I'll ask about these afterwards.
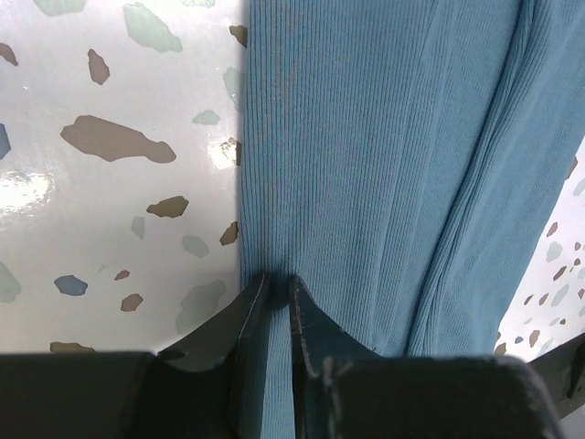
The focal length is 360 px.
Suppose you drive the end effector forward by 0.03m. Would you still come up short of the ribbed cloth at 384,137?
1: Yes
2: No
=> 1
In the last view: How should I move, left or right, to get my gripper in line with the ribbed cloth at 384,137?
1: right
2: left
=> 1
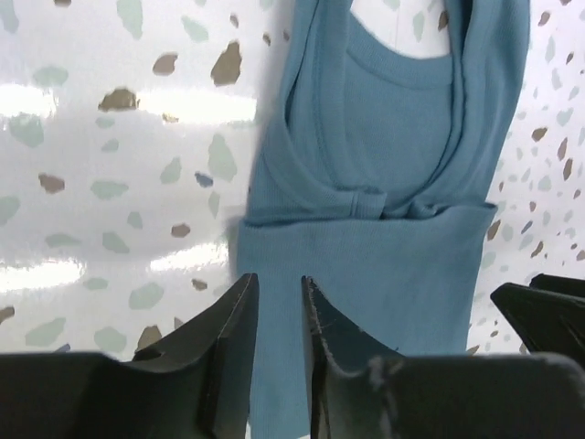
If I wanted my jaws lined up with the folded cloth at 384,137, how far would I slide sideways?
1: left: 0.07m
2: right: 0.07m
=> 2
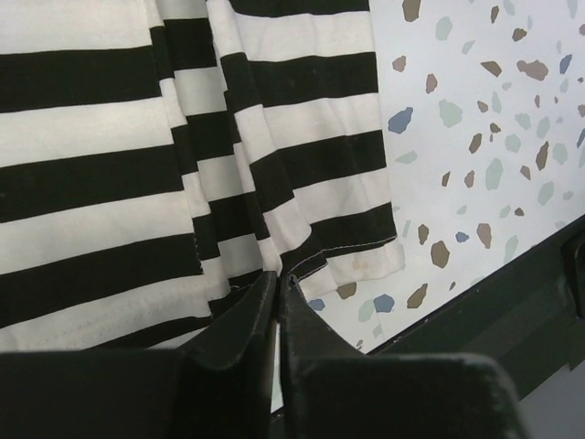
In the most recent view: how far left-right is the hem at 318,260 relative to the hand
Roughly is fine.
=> right: 0.02m
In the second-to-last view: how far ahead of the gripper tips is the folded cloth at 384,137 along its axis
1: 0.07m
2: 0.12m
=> 2
